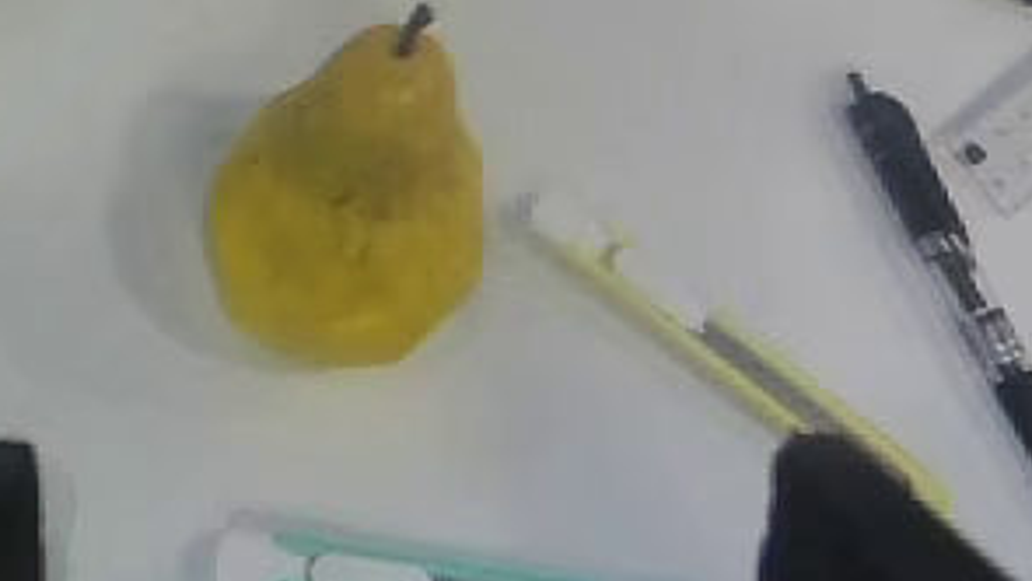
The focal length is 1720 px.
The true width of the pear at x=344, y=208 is 66 mm.
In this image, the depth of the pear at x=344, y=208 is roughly 382 mm.
